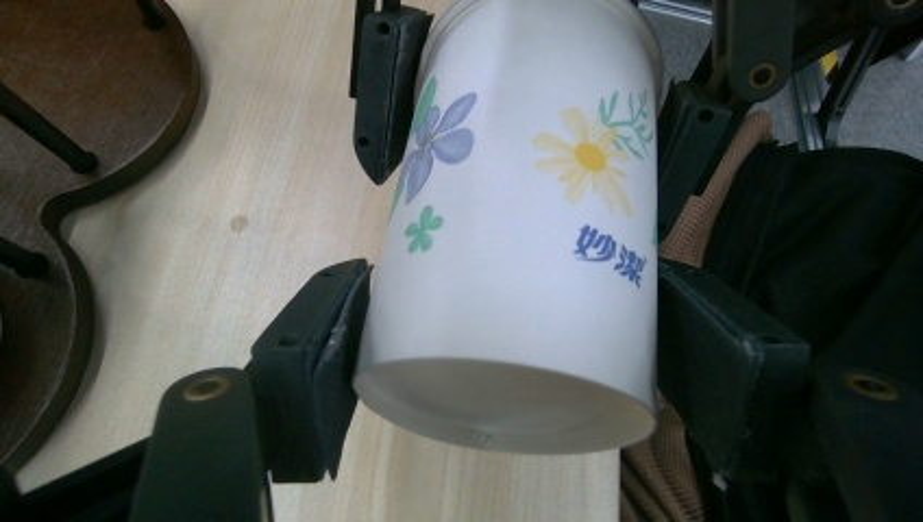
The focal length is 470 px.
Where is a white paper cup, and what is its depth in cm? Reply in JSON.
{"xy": [508, 357], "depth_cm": 5.9}
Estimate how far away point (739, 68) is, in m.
0.092
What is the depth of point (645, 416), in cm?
6.9
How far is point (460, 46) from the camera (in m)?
0.087
